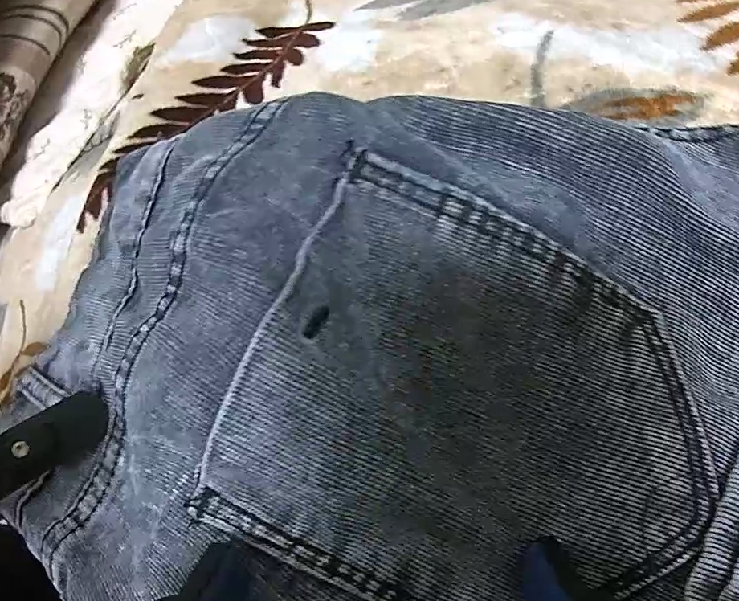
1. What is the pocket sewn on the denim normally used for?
It is used for carrying small items such as a wallet or phone.
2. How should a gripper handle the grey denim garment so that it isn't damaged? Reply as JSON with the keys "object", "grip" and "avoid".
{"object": "grey denim garment", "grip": "pinch a fold of the fabric gently and lift slowly", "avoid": "pulling at the small dark slot in the pocket"}
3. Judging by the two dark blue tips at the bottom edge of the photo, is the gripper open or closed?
It is open.
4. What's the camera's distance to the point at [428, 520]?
10.2 cm.
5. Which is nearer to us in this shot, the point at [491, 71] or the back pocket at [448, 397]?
The back pocket at [448, 397].
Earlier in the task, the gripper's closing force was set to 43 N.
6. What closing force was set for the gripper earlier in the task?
43 N
